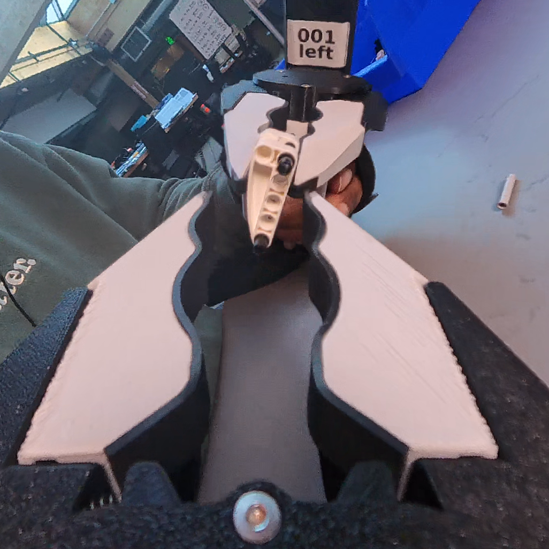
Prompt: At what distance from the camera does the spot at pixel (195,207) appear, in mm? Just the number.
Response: 122

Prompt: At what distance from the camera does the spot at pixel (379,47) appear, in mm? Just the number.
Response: 590

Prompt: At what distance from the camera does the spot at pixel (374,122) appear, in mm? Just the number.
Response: 217

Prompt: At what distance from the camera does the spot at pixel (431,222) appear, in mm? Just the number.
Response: 273

